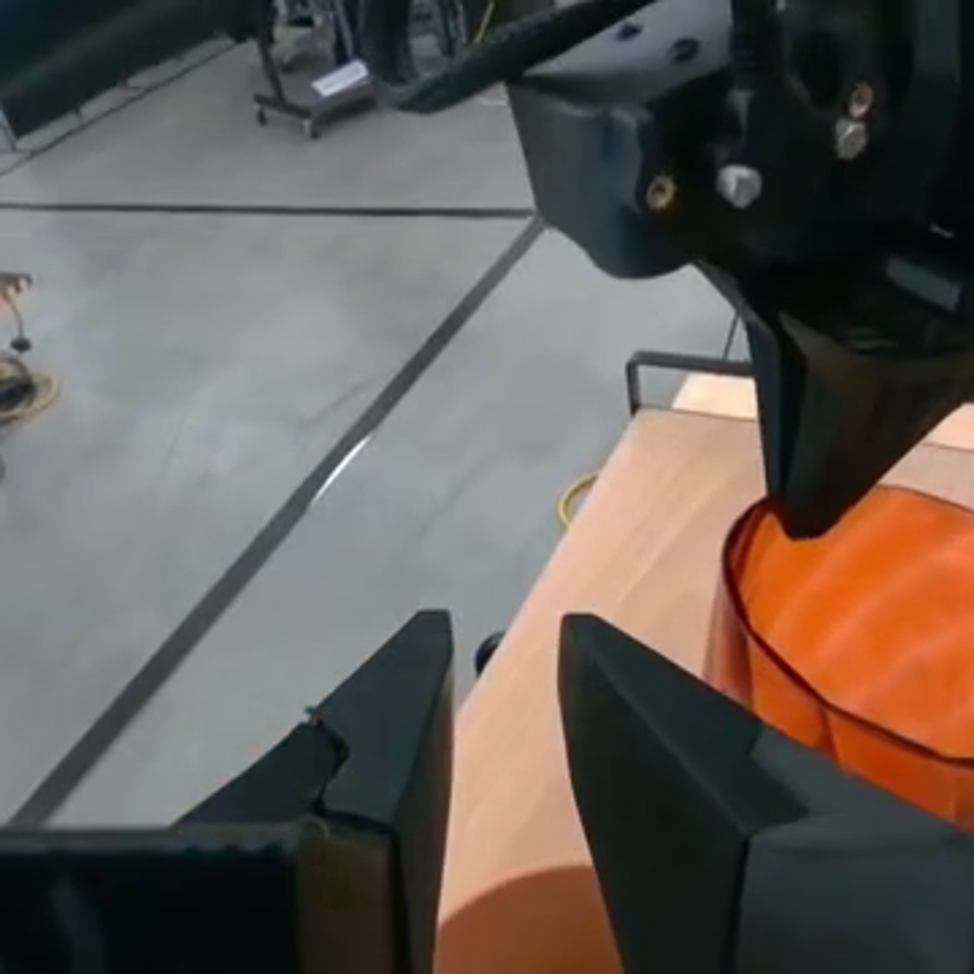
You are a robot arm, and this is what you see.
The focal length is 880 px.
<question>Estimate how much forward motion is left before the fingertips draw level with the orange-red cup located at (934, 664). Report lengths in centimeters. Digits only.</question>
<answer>10.3</answer>
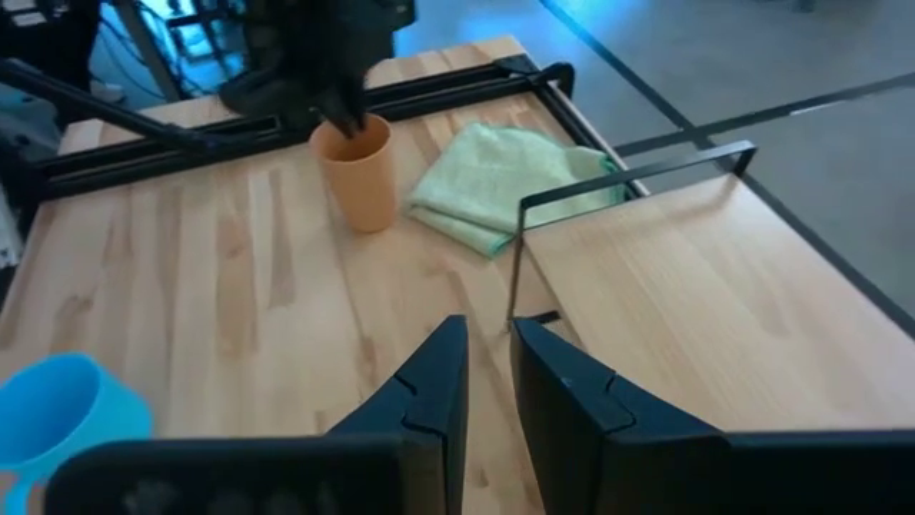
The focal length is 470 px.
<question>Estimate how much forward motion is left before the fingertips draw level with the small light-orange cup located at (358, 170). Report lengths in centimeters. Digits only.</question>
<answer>38.5</answer>
